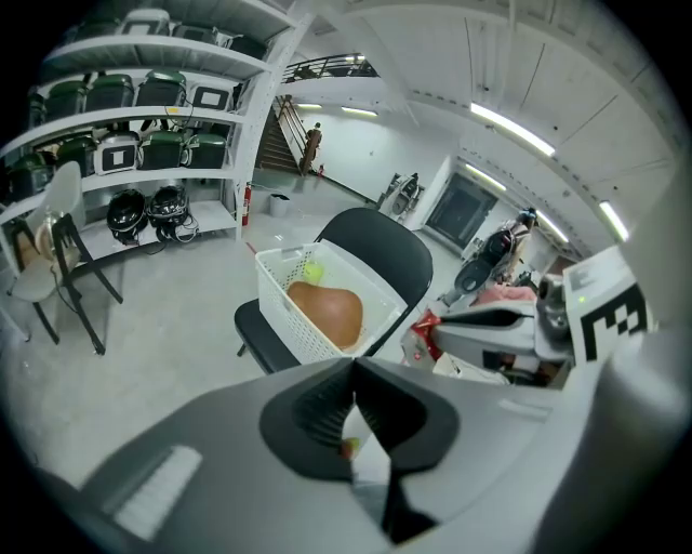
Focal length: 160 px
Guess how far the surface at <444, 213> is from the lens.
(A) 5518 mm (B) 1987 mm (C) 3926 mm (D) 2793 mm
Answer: A
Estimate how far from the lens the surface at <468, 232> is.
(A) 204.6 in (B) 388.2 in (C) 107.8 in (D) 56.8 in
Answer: A
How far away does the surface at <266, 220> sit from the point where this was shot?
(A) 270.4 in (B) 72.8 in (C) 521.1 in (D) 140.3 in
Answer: B
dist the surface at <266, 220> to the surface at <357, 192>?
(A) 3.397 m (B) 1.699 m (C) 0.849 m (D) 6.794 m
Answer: A
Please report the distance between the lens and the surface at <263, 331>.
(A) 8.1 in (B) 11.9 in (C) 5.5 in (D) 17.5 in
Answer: D
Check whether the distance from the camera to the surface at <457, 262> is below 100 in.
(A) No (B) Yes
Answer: A
